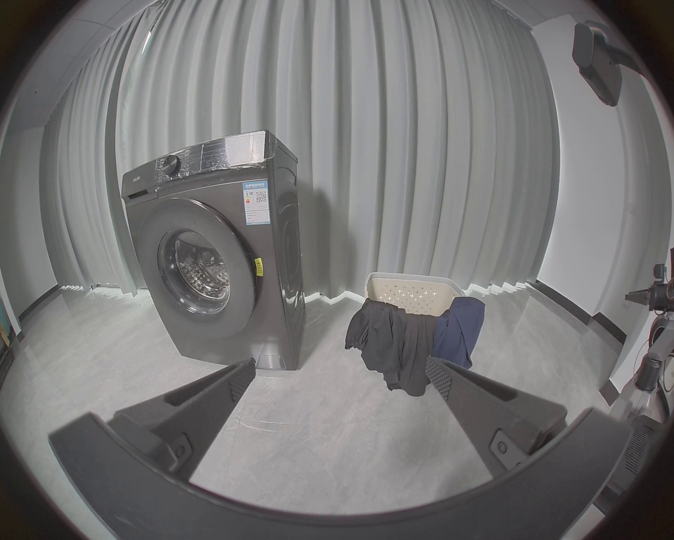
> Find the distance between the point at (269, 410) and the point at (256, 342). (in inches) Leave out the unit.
10.1
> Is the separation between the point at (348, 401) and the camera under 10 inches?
Nope.
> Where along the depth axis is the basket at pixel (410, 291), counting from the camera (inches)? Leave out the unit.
30.6
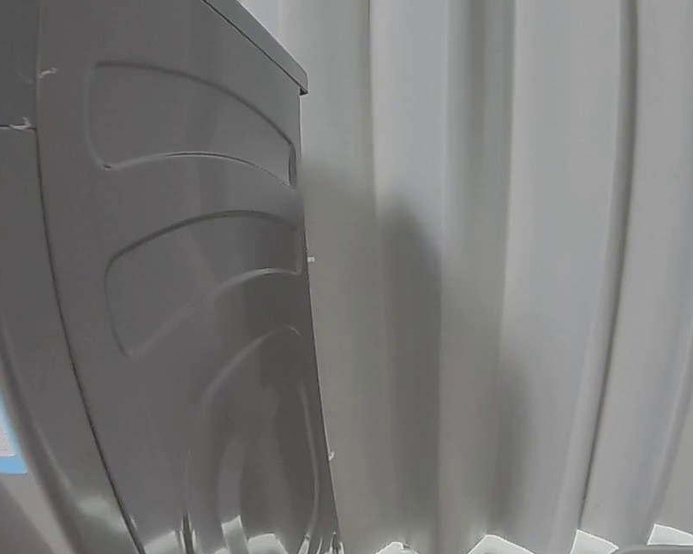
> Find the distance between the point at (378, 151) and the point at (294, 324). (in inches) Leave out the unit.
14.4
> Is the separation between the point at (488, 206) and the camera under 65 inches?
Yep.
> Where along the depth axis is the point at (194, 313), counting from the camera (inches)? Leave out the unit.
10.1
